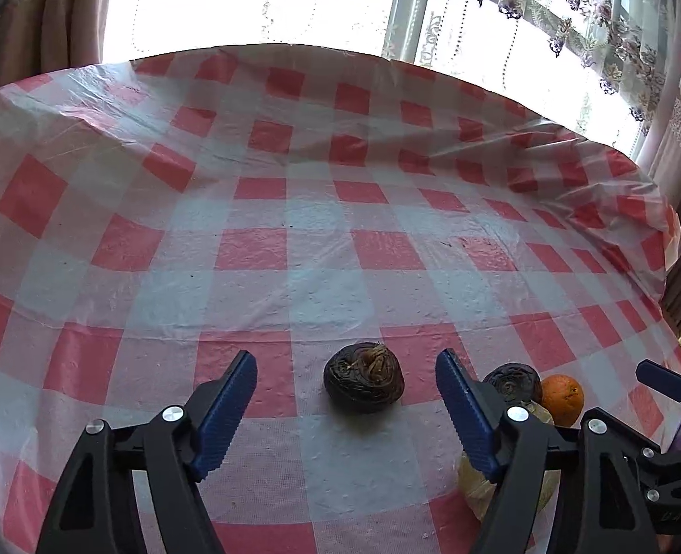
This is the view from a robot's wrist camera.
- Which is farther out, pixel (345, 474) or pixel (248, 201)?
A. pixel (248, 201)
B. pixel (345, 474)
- A.
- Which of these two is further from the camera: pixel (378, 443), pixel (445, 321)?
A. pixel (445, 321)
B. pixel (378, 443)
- A.
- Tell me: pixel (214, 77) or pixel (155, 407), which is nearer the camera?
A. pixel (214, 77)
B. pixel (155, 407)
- B.
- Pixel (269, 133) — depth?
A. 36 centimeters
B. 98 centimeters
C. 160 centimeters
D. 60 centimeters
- A.
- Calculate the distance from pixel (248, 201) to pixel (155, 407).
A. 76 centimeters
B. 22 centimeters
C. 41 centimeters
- B.
